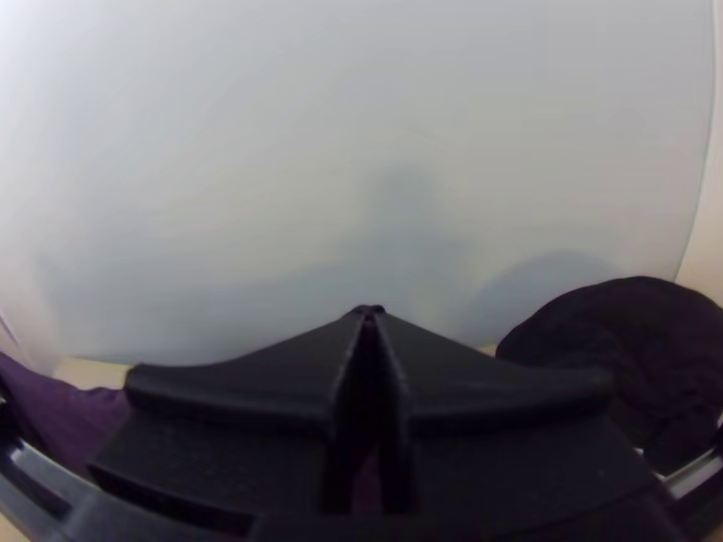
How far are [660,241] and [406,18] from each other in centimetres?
58.7

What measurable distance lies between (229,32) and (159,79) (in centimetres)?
10.6

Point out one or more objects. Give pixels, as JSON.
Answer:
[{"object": "shirt", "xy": [74, 413]}]

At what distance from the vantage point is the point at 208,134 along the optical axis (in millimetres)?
358

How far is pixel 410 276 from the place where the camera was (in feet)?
1.59

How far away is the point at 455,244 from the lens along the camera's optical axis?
0.46 metres

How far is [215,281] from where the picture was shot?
1.606 feet

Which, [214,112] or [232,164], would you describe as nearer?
[214,112]

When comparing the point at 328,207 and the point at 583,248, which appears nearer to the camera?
the point at 328,207

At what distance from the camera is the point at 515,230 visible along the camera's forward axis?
444mm

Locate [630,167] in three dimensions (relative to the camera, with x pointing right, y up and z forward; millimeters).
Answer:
(401, 142, 381)

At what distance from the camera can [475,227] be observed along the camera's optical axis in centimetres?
44.0

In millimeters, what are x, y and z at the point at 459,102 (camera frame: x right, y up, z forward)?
(110, 186, 342)

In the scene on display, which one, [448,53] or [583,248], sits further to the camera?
[583,248]

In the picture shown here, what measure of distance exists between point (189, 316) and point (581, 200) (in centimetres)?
64.6

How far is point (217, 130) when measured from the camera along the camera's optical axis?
355 millimetres

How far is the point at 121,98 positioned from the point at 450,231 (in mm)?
470

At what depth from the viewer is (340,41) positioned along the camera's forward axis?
30.0cm
